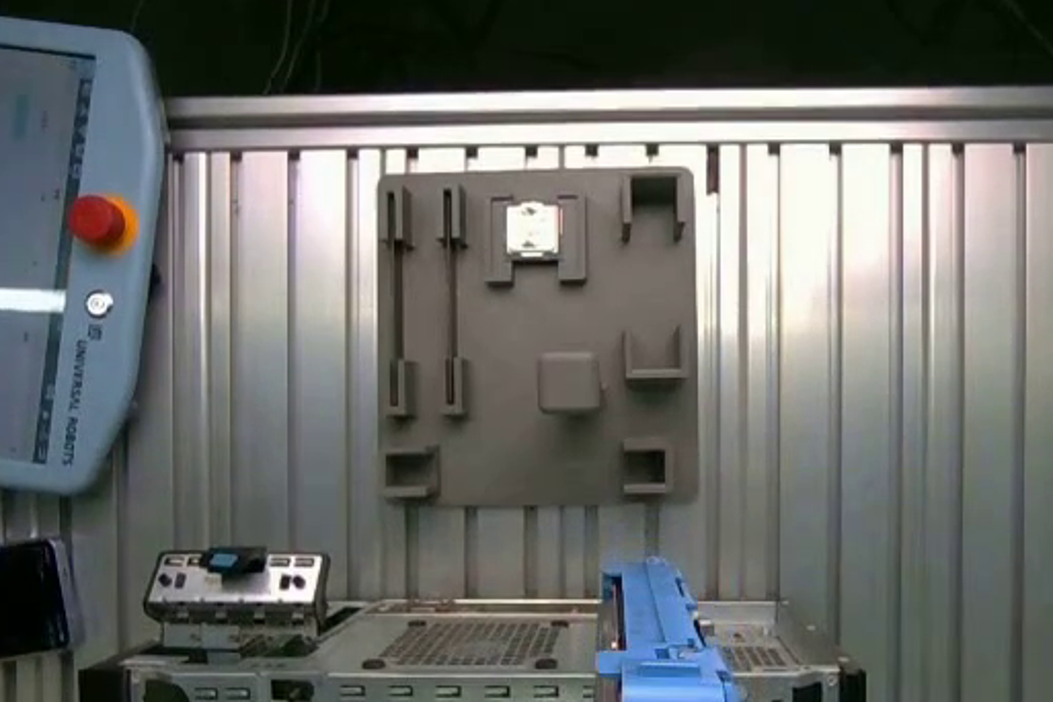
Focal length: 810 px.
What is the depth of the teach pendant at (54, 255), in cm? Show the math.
Real size ≈ 29.7 cm
Endpoints: (54, 23), (54, 493)
Apparent size = 493 − 23 = 470 px
Depth = focal length × real size / apparent size = 810 × 29.7 / 470 = 51.2 cm
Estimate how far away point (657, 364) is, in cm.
52.4
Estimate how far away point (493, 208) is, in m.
0.519
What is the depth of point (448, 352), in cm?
52.3
